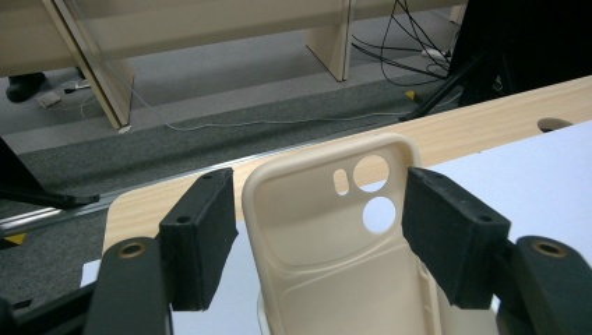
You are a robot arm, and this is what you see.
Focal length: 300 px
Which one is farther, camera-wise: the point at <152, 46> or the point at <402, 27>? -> The point at <402, 27>.
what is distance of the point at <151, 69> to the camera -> 6.4 feet.
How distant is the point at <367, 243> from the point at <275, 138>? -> 4.2 feet.
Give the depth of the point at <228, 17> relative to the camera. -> 4.4 feet.
